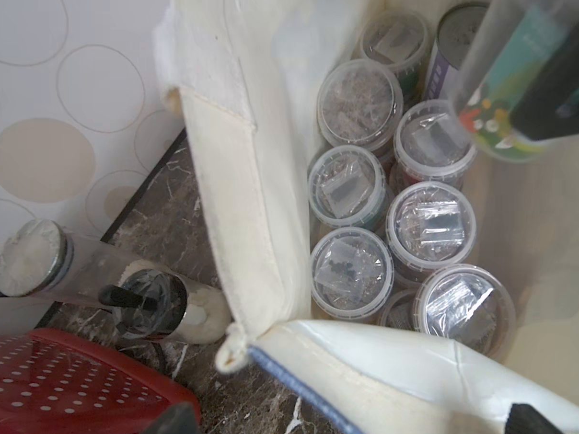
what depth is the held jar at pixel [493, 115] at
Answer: The camera is 11.2 cm from the held jar at pixel [493, 115].
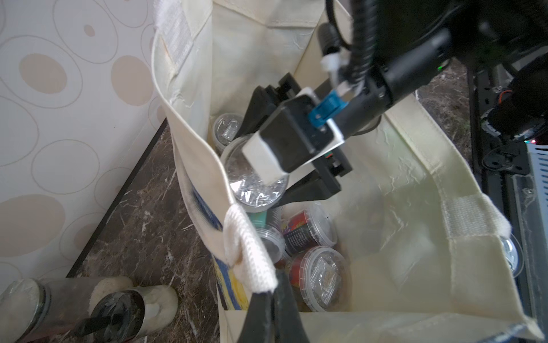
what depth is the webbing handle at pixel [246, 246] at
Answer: The camera is 8.4 cm from the webbing handle at pixel [246, 246].
